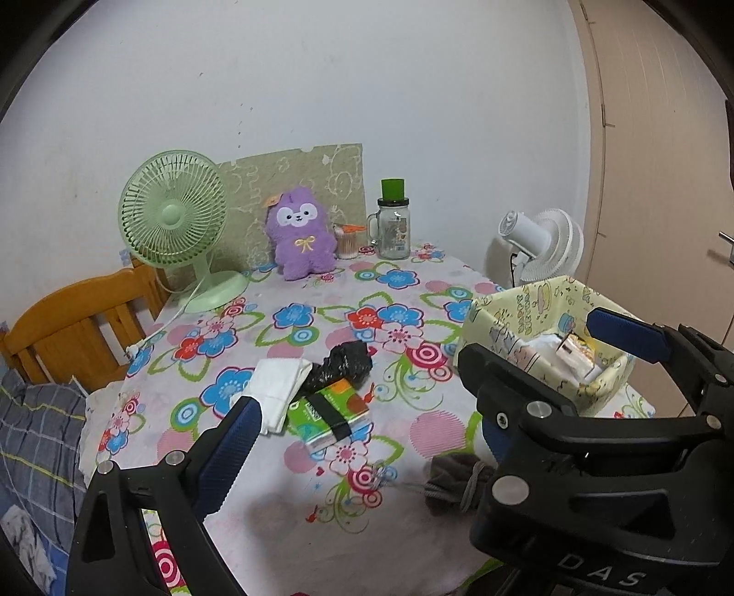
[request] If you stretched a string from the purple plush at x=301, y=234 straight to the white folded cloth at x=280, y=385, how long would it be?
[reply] 0.390 m
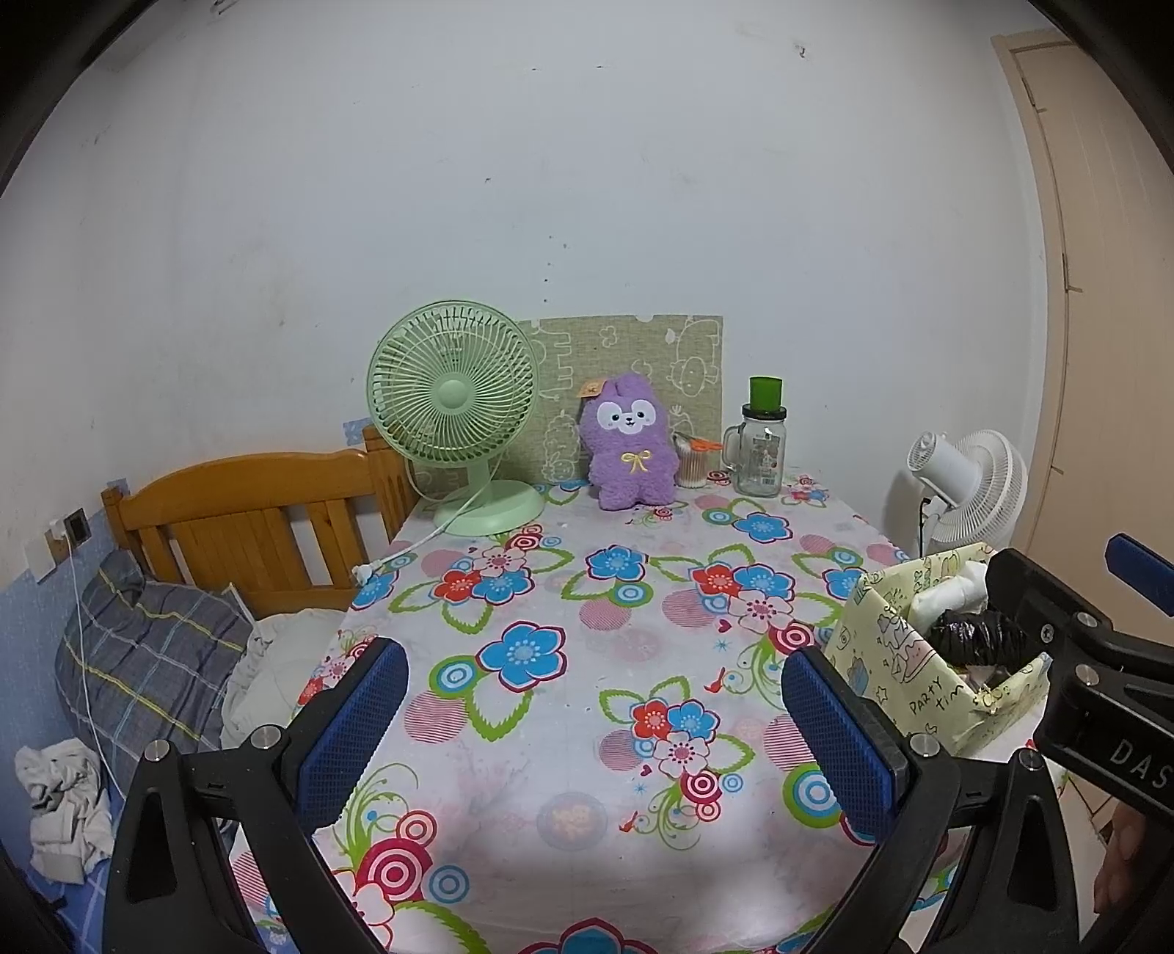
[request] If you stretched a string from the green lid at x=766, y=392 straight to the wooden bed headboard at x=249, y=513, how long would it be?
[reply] 0.981 m
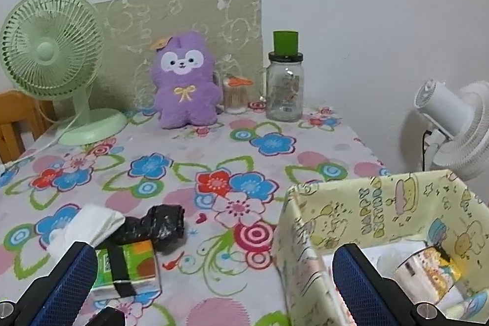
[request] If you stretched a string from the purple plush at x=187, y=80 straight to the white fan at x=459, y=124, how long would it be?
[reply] 0.674 m
